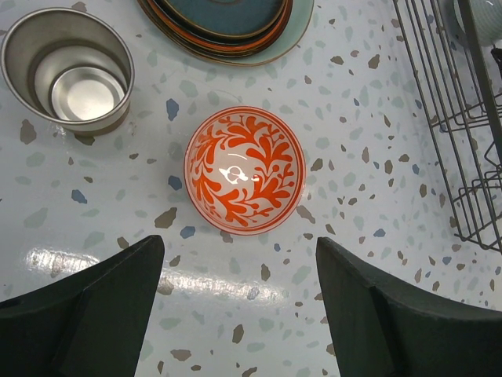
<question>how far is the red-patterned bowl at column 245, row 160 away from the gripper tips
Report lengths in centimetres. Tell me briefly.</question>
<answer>The red-patterned bowl at column 245, row 160 sits 17.8 centimetres from the gripper's fingertips.</answer>
